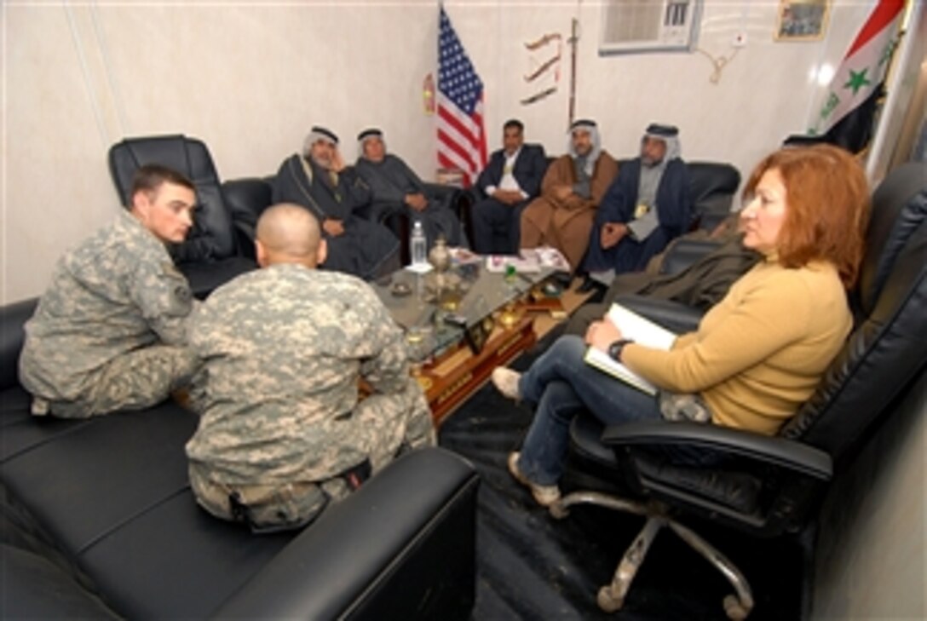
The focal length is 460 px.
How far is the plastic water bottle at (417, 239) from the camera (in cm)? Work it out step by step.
Edge pixels: (418, 219), (418, 264)
Real span ≈ 27.2 cm
Span in pixels = 264 − 219 = 45 px
Distance = focal length × real span / span in pixels = 460 × 27.2 / 45 = 278.0 cm
